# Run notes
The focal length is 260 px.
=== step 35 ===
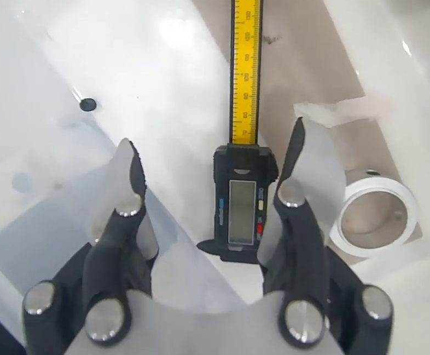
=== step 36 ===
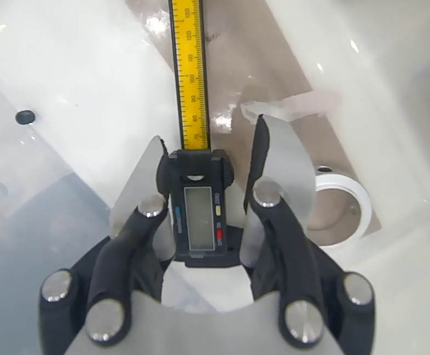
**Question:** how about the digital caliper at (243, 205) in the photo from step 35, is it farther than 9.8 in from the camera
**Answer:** No

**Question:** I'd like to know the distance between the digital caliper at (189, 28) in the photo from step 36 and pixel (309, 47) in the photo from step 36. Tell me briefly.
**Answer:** Best guess: 2.4 in.

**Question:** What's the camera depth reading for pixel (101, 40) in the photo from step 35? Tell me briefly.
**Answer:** About 5.4 in.

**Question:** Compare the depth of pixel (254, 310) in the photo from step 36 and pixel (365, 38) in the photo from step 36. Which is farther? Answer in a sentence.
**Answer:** I think pixel (365, 38) in the photo from step 36.

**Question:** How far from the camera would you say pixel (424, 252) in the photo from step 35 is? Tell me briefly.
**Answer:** Approximately 6.7 in.

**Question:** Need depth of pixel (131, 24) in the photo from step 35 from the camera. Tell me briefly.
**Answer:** Estimated at 5.3 in.

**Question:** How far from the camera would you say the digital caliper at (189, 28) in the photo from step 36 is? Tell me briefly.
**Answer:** Approximately 4.4 in.

